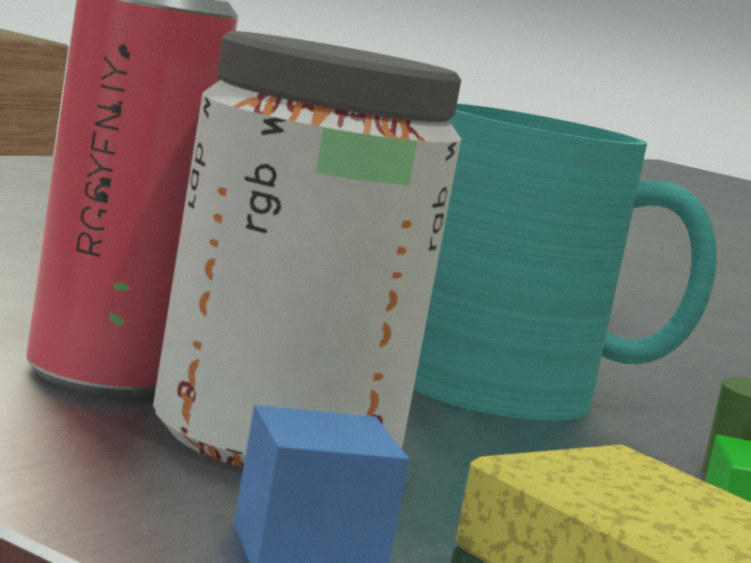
So how far away from us is the can at pixel (121, 189) in this picture?
The image puts the can at pixel (121, 189) at a depth of 49.3 cm.
I need to know which is nearer the camera, the surface at (120, 170) or the cube at pixel (319, 488).
The nearer to the camera, of the surface at (120, 170) and the cube at pixel (319, 488), is the cube at pixel (319, 488).
From where the camera is, is the surface at (45, 148) the more distant one compared to the jar at pixel (306, 238)?
Yes.
Which one is farther, camera-wise: the surface at (213, 425) or the mug at pixel (544, 265)?
In this photo, of the surface at (213, 425) and the mug at pixel (544, 265), the more distant one is the mug at pixel (544, 265).
Along the viewing direction, how far away is the surface at (268, 155)?
In camera coordinates, the surface at (268, 155) has a depth of 44.2 cm.
Find the depth of the surface at (447, 328).
The surface at (447, 328) lies at roughly 57.8 cm from the camera.
between the surface at (167, 232) and the surface at (29, 296) which is further from camera
In terms of distance to the camera, between the surface at (167, 232) and the surface at (29, 296) the larger belongs to the surface at (29, 296).
